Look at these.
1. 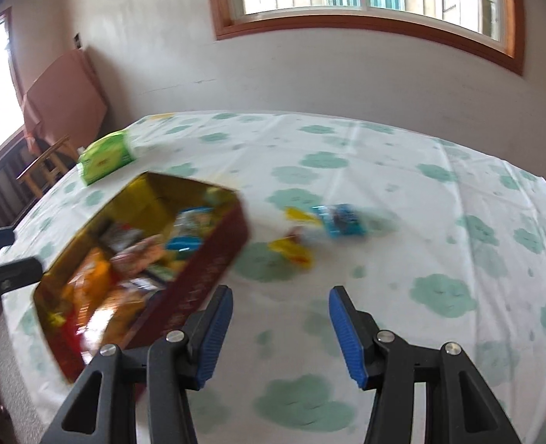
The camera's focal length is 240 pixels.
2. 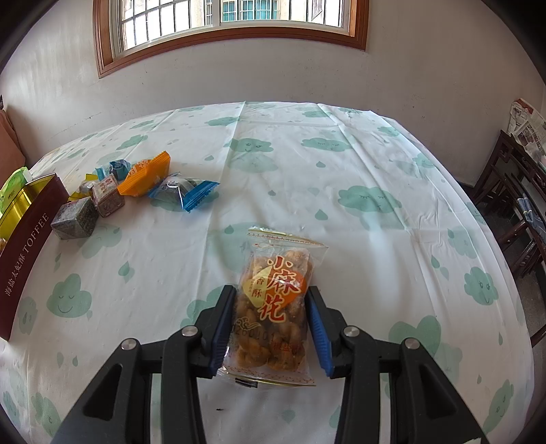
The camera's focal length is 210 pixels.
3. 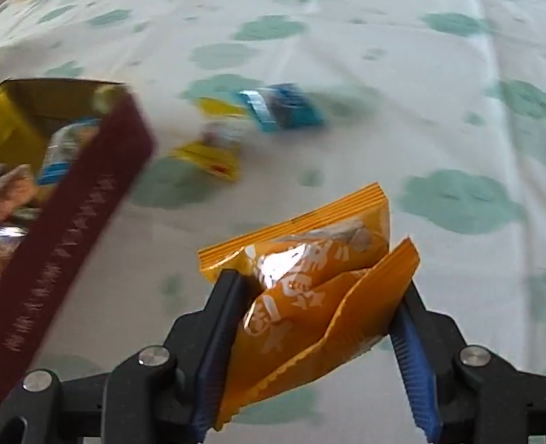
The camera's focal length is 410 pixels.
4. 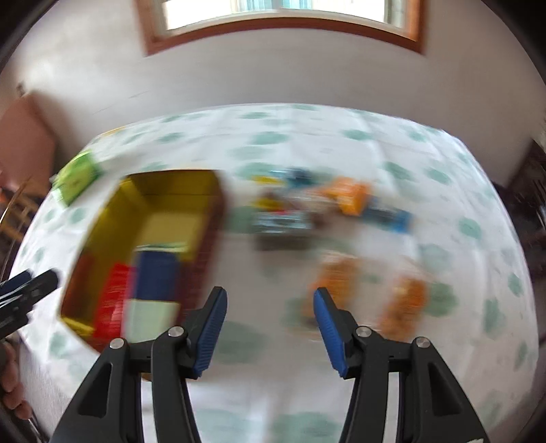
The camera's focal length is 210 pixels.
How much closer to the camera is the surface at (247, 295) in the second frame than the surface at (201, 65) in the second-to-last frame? 22.3 centimeters
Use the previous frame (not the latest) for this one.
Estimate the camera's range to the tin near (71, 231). 21.2 centimeters
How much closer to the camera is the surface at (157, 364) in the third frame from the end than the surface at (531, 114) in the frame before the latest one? 17.8 centimeters
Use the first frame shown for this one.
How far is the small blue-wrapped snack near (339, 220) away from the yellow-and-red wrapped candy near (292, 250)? 5.6 centimeters
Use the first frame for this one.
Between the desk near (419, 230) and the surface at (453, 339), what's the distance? 12.4 centimeters
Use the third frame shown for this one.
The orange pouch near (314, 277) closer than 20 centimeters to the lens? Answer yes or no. yes
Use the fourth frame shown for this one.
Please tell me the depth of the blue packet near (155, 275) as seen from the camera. 19.5 centimeters
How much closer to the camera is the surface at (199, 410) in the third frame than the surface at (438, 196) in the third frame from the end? 13.1 centimeters
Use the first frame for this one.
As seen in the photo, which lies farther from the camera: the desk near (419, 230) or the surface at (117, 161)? the surface at (117, 161)
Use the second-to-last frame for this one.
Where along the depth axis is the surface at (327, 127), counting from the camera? 26.0 centimeters
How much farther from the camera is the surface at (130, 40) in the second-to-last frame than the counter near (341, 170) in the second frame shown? 15.8 centimeters
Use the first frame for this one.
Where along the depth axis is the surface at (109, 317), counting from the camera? 14.7 centimeters
